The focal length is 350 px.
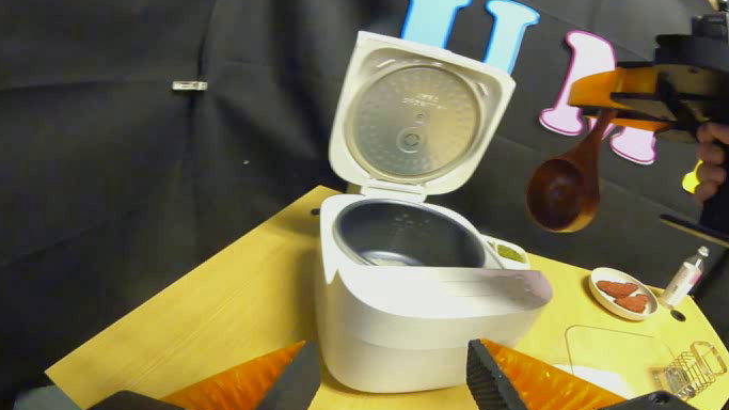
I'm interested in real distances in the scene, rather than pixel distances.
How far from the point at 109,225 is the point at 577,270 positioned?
1228mm

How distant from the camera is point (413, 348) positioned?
11.19 inches

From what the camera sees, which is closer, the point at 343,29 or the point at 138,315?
the point at 138,315

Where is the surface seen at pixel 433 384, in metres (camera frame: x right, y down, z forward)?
(0.076, 0.238, 0.339)

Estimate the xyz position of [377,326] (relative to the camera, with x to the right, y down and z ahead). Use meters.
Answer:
(0.009, 0.115, 0.269)

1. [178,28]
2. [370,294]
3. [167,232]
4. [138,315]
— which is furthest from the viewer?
[167,232]

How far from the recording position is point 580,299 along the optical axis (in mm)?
620

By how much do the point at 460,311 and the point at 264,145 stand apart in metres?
0.80

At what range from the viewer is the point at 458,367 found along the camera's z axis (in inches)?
12.71

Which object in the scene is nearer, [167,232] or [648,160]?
[648,160]

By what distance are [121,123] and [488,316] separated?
0.85 meters

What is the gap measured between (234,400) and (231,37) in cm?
96.6

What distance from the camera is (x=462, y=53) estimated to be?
726 millimetres

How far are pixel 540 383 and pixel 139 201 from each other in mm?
961

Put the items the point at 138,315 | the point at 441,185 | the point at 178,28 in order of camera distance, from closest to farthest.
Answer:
the point at 138,315, the point at 441,185, the point at 178,28

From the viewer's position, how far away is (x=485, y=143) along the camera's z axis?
50.3 cm

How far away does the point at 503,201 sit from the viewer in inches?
32.84

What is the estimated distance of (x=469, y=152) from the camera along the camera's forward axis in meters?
0.52

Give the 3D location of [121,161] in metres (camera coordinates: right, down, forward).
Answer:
(-0.608, -0.114, 0.685)

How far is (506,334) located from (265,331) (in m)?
0.29

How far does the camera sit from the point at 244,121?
0.89 metres

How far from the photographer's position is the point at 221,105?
2.831 feet

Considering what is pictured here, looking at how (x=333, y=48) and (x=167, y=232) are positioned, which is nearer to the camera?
(x=333, y=48)
